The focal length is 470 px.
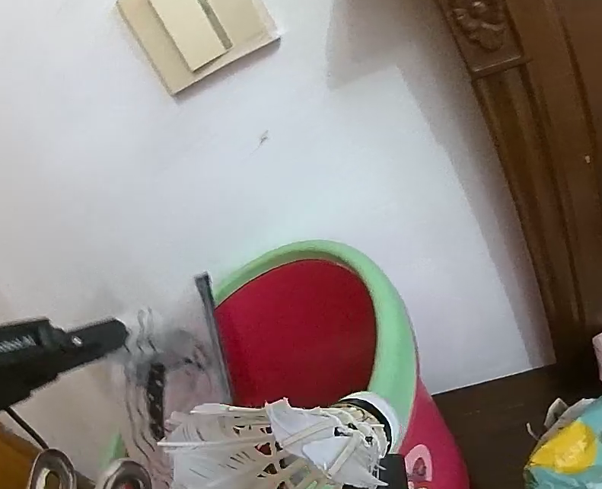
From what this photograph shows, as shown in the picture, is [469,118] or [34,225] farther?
[34,225]

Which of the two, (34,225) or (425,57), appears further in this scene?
(34,225)

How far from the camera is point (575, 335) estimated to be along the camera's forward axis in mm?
347

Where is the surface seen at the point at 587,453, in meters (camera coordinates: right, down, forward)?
(0.203, 0.143, 0.263)

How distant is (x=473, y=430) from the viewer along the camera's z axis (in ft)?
1.395

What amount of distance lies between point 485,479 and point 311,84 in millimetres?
376

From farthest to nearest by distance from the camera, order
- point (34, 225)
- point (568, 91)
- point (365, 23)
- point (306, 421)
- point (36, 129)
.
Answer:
point (34, 225) > point (36, 129) > point (365, 23) > point (568, 91) > point (306, 421)

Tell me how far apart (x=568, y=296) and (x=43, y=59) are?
1.466ft

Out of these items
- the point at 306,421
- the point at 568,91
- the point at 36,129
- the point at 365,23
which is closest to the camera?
the point at 306,421

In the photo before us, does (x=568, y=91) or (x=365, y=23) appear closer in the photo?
(x=568, y=91)

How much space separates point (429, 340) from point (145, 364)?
284 mm

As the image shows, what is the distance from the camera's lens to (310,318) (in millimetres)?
396

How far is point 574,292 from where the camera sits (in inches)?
12.71

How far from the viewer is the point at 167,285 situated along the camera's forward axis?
423 mm

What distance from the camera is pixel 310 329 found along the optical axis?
40.4 centimetres

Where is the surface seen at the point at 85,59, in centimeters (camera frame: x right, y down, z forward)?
(-16.0, -14.1, 29.9)

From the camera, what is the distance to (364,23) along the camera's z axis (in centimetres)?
27.3

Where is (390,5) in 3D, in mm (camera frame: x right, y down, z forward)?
(48, -153, 264)

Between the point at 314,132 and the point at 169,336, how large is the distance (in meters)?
0.168

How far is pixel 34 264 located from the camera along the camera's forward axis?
420 mm

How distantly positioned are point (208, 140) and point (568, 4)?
0.825 feet

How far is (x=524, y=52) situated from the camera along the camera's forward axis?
21.7cm

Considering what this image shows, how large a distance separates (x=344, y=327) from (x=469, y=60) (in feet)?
0.803
